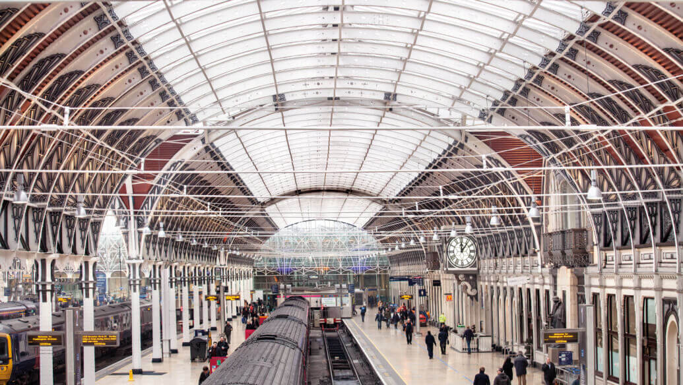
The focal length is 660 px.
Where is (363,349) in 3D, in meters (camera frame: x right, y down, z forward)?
(1.38, 9.67, 40.88)

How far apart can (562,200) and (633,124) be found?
948 cm

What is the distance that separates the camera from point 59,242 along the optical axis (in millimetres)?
25688

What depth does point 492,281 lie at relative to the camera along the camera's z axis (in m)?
42.0

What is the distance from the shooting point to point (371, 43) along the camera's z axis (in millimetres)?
25047

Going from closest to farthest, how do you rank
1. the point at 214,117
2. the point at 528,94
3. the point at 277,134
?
the point at 528,94 → the point at 214,117 → the point at 277,134

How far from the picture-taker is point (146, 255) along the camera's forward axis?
122ft

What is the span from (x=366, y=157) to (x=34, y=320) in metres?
23.1

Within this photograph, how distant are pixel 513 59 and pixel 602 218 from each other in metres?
7.36

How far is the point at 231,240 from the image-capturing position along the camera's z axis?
75812 mm

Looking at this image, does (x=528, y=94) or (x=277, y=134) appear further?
(x=277, y=134)

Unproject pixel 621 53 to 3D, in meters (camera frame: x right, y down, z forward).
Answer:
(7.67, -3.82, 18.11)

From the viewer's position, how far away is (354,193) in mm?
62969

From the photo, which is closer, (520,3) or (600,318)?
(520,3)

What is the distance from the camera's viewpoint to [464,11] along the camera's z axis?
2114 centimetres

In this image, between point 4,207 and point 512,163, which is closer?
point 4,207

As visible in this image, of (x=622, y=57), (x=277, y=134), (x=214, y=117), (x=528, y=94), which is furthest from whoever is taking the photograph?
(x=277, y=134)

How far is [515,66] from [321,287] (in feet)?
149

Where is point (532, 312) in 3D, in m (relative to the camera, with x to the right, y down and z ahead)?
(9.67, 6.07, 33.56)

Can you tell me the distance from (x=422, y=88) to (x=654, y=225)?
11.6 metres

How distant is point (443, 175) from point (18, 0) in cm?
3697

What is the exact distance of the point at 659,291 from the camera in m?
20.6

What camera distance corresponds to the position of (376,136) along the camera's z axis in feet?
131
